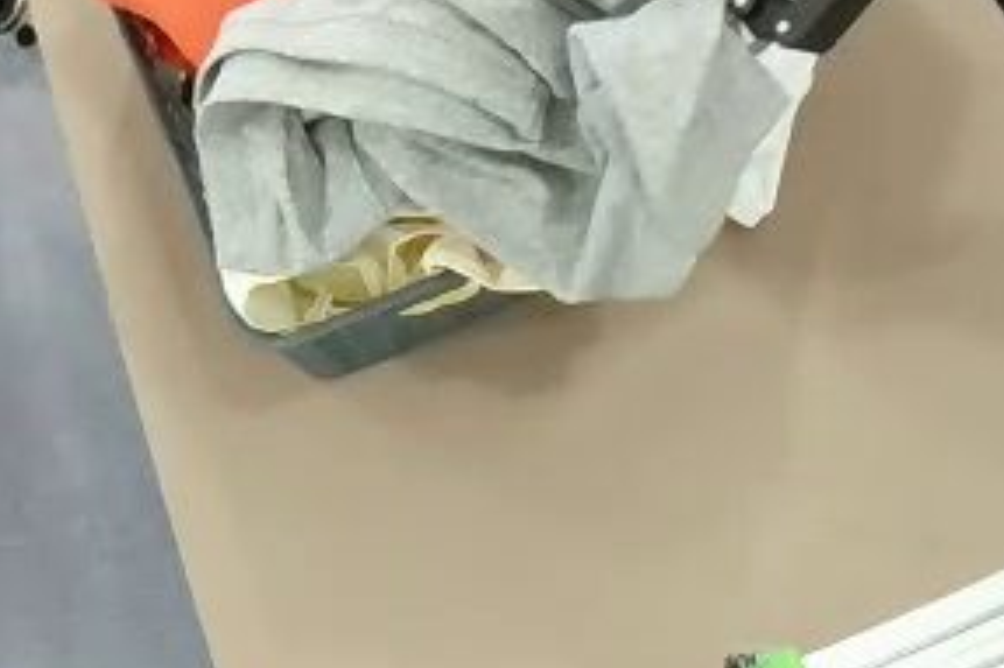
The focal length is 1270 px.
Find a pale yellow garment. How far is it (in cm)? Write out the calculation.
Location: (407, 250)
Edge pixels: (230, 299), (485, 251)
Apparent size = √((485 - 230)² + (299 - 251)²) = 259 px
Physical size ≈ 11.0 cm
Distance = focal length · physical size / apparent size = 1270 · 11.0 / 259 = 53.9 cm
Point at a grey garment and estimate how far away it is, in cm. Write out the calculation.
Location: (498, 57)
Edge pixels: (235, 11), (752, 52)
Apparent size = √((752 - 235)² + (52 - 11)²) = 519 px
Physical size ≈ 21.0 cm
Distance = focal length · physical size / apparent size = 1270 · 21.0 / 519 = 51.4 cm
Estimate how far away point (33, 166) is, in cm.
170.8
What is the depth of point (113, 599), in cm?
154.8
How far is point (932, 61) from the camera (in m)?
0.67
